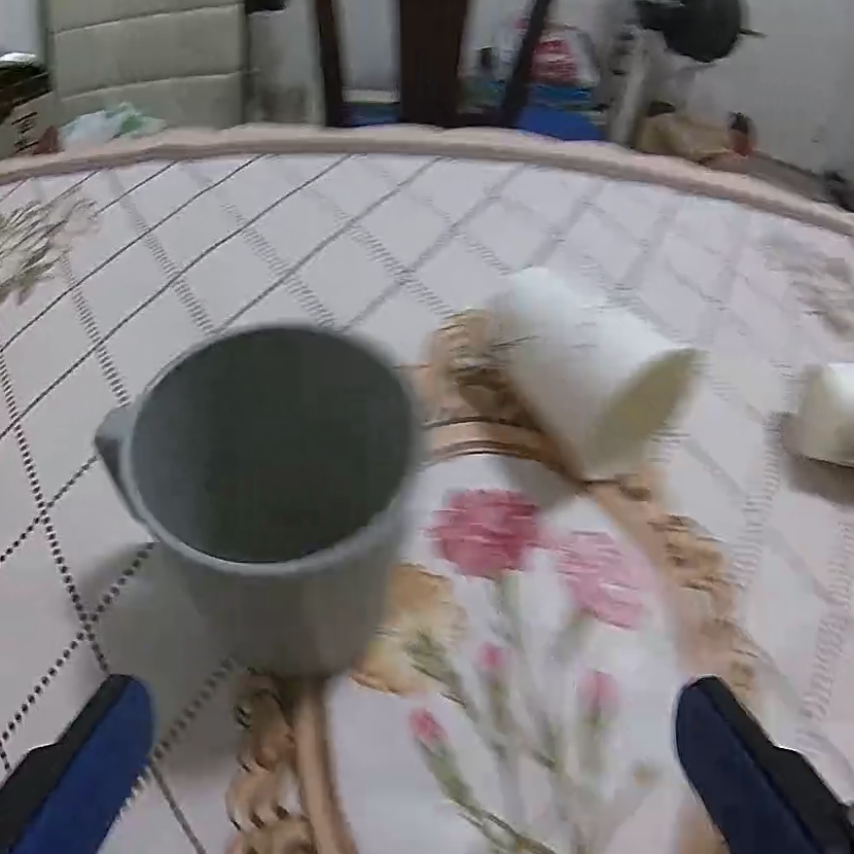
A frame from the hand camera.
If this photo were rotated a quarter turn counterclockwise, would the grey cup seen at [271, 454] end up below or above the white paper cup seen at [602, 379]? -> below
If the grey cup seen at [271, 454] swapped spots with whatever lies at the centre of the frame, would the centre item head left or right? -> left
